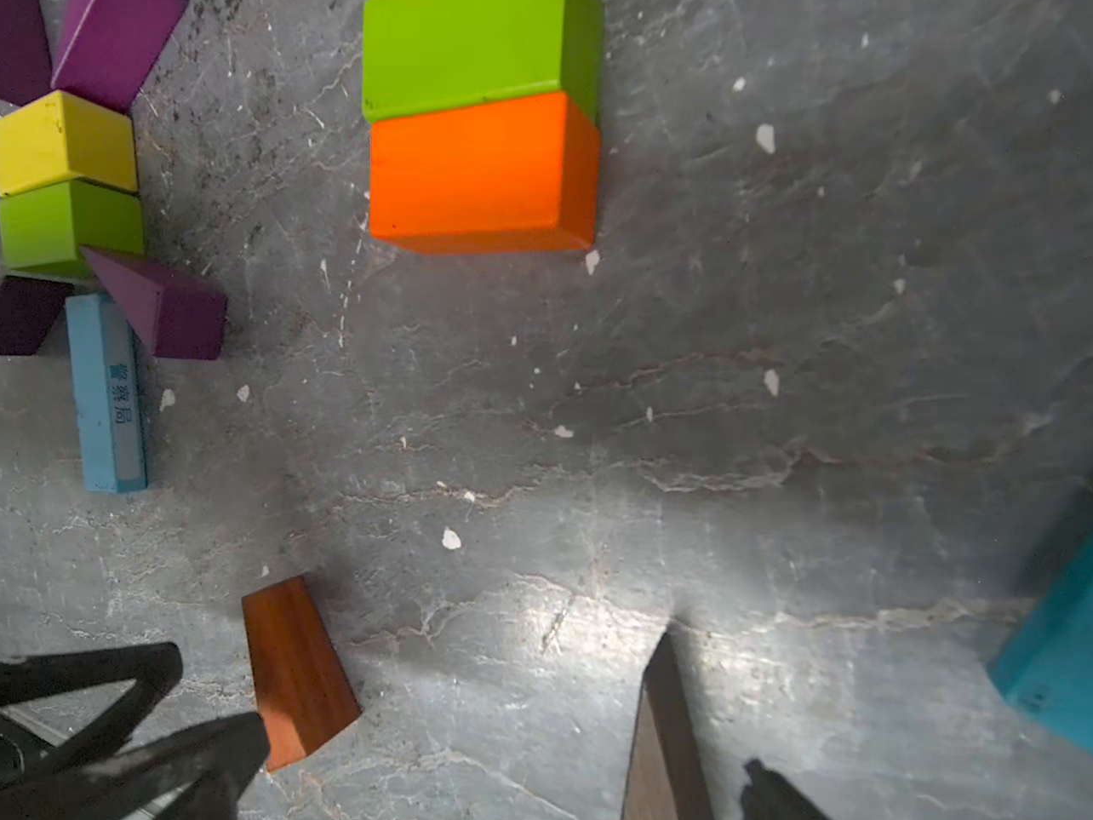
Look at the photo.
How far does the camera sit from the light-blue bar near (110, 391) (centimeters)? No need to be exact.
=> 26 centimeters
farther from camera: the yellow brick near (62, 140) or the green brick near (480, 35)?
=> The yellow brick
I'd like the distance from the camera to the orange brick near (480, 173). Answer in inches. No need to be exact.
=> 6 inches
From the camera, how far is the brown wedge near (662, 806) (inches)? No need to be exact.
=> 6 inches
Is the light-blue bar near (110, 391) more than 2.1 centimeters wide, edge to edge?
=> Yes
